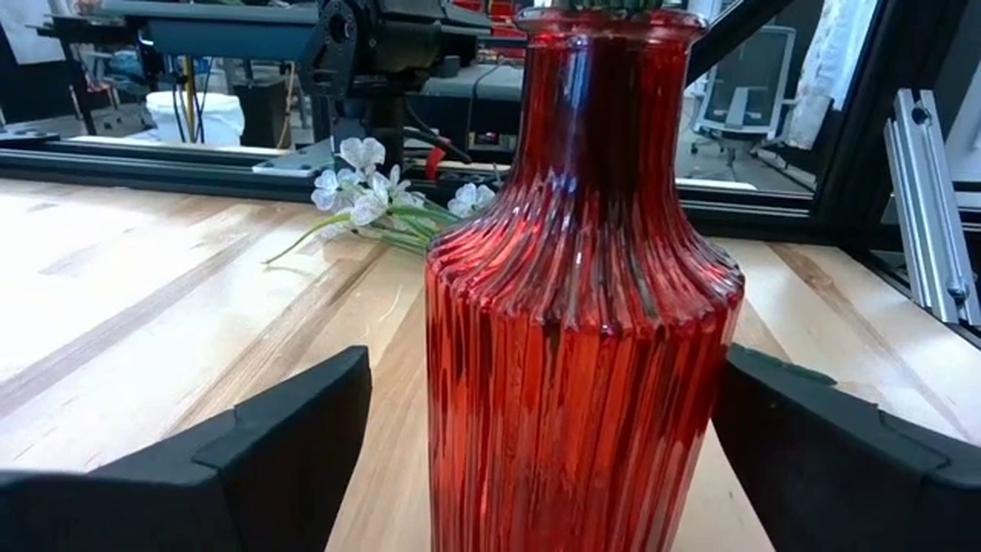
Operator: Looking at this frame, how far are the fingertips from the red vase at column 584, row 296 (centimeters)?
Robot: 4.1 cm.
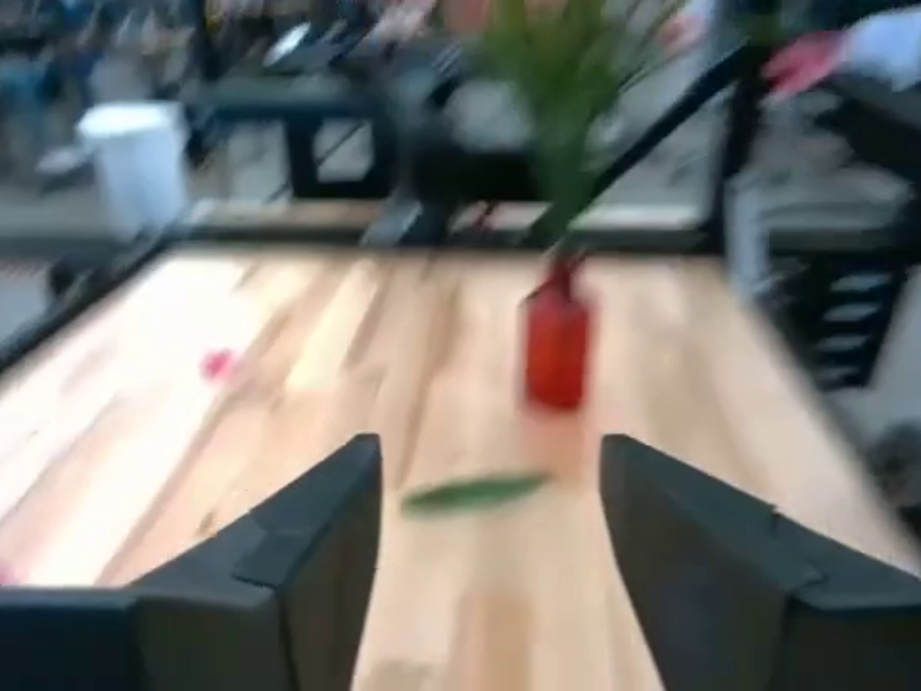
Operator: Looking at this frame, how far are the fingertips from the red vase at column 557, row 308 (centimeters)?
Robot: 37.8 cm.
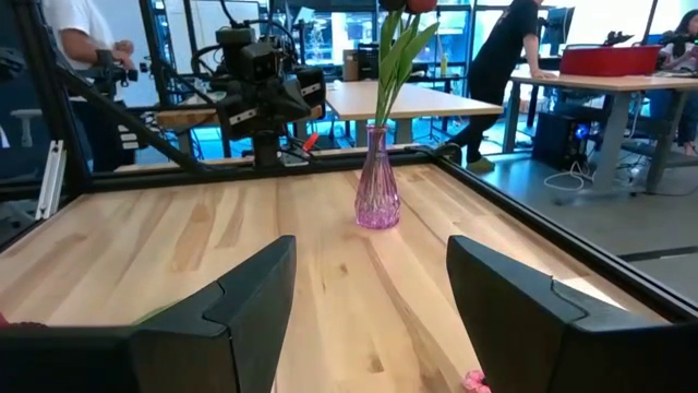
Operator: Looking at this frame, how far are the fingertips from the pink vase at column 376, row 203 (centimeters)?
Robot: 40.4 cm.
